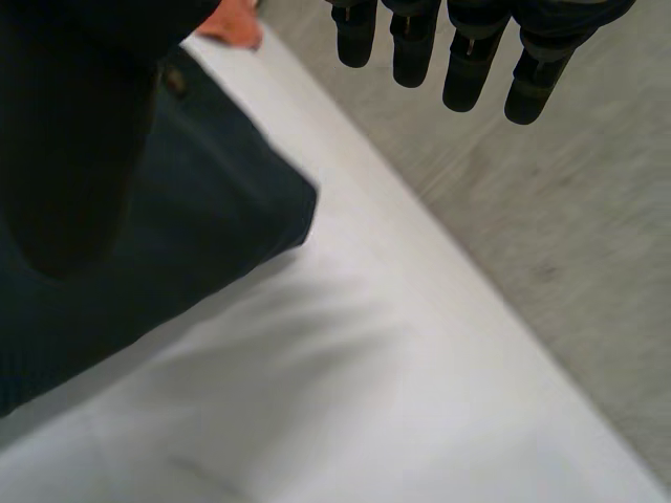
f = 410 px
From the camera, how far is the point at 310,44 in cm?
80.0 centimeters or so.
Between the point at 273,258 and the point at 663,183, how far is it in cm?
The distance is about 47.1 centimeters.
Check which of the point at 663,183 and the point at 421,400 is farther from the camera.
The more distant is the point at 663,183.
